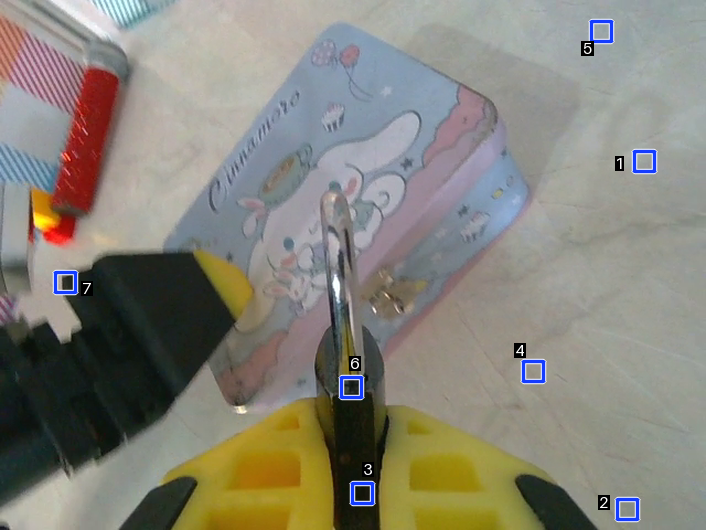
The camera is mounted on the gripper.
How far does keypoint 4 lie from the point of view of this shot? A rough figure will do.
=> 20 centimeters
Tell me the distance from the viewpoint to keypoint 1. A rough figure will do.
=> 20 centimeters
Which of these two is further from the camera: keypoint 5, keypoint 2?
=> Keypoint 5
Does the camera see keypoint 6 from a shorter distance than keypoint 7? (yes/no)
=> Yes
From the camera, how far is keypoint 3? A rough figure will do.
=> 6 centimeters
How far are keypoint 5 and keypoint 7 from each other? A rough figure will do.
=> 28 centimeters
